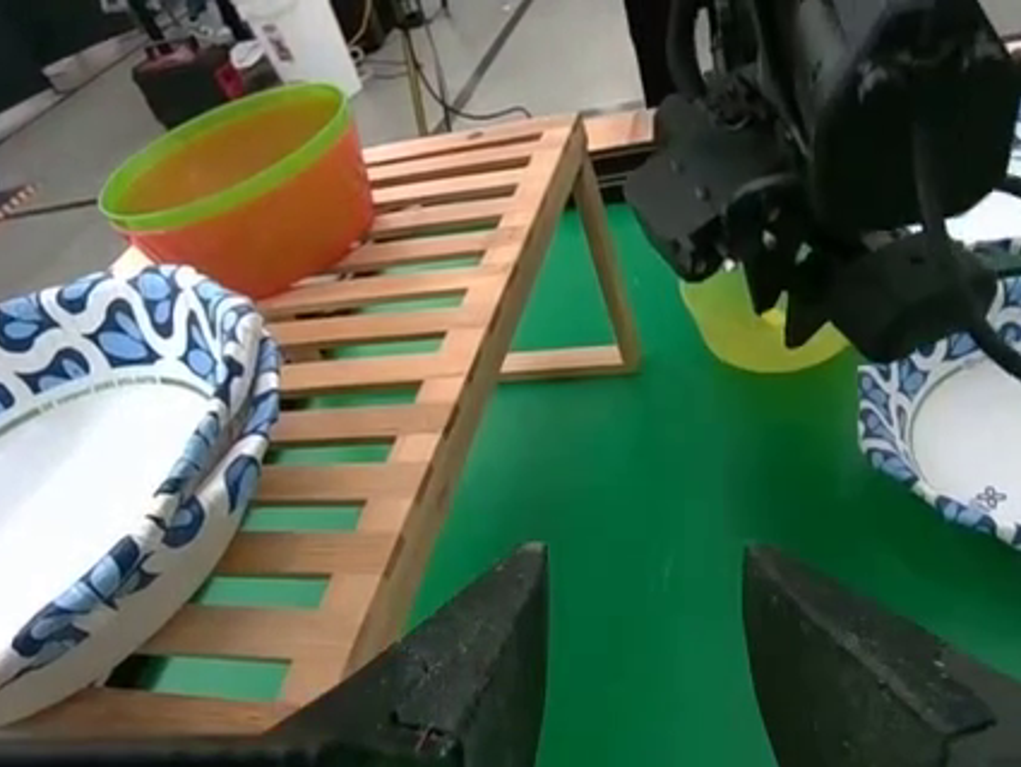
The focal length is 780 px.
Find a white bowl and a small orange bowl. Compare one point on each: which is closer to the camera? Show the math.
White bowl: pixel (6, 465), depth: about 27.5 cm
Small orange bowl: pixel (241, 195), depth: about 30.5 cm
Depths: 27.5 < 30.5
Answer: white bowl
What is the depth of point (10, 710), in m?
0.181
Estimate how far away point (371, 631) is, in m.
0.209
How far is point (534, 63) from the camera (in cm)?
304.9
